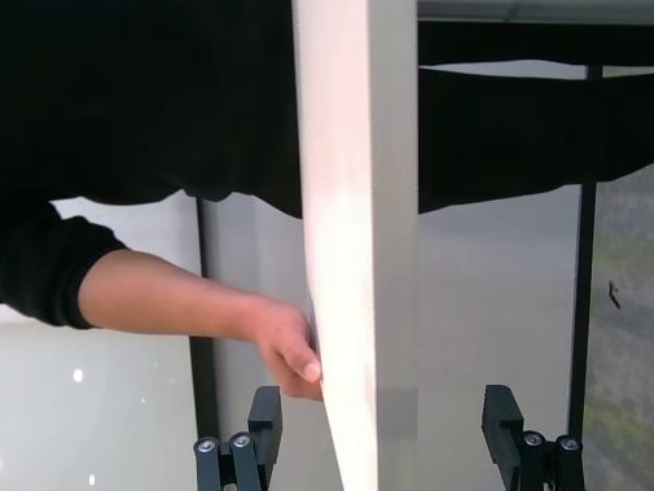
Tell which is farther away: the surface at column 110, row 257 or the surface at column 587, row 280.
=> surface at column 587, row 280
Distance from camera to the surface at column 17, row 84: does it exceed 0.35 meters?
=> yes
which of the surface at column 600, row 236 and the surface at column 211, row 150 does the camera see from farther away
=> surface at column 600, row 236
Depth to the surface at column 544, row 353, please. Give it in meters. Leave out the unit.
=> 1.35
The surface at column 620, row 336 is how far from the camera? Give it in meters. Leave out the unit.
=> 1.20
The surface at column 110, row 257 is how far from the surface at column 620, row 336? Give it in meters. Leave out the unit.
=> 1.17
